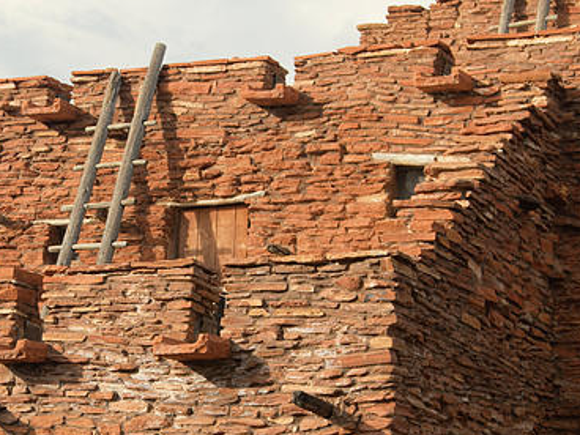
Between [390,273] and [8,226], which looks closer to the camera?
[390,273]

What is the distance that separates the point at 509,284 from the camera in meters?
16.6

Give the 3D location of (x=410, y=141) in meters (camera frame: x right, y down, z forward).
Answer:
(1.38, -0.87, 18.52)

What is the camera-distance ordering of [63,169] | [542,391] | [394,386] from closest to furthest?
[394,386] → [542,391] → [63,169]

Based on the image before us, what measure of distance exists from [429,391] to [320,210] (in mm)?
4383

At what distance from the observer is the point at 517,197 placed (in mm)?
16858

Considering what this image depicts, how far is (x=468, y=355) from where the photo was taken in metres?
15.6

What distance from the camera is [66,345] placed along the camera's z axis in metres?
15.7

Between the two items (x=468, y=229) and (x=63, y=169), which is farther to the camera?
(x=63, y=169)

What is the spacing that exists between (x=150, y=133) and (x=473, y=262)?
592cm

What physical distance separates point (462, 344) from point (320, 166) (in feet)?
13.6

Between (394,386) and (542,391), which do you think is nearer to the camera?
(394,386)

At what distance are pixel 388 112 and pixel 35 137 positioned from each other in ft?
16.0

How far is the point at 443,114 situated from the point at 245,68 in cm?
276

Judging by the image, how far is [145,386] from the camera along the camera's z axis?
49.6ft

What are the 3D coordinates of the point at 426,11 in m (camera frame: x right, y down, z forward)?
(1.93, -2.91, 23.12)

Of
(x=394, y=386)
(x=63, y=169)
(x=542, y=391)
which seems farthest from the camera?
(x=63, y=169)

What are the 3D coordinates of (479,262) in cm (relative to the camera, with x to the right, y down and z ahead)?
(189, 45, 1606)

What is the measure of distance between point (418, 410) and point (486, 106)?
4956mm

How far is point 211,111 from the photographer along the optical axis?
65.9 feet

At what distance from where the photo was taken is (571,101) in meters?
18.3

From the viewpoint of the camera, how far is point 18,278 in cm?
1611

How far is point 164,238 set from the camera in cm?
1982
